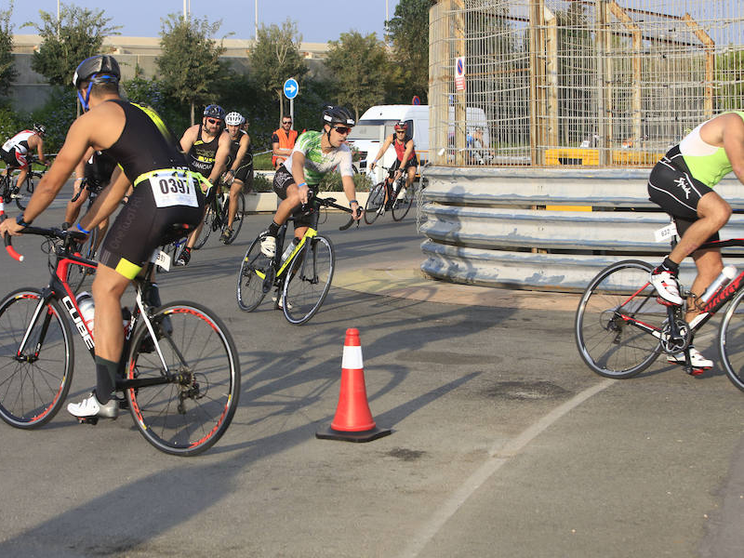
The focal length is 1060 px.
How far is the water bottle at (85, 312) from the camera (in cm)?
577.7
